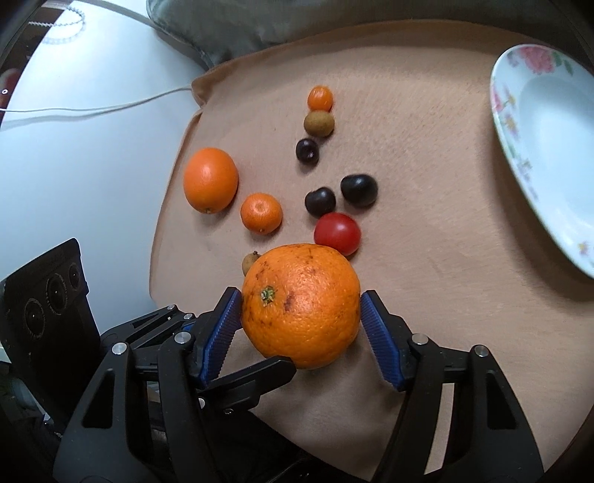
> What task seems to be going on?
Picking up a fruit with a gripper
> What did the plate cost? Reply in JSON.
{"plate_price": null, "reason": "The photo doesn't show what it cost."}
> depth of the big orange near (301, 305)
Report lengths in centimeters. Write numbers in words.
ten centimetres
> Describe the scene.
A black robotic gripper with blue pads is around a large orange fruit, above a brown surface. Smaller orange, red, brown and black round fruits are scattered nearby. Part of a white plate with a floral rim is at the right.
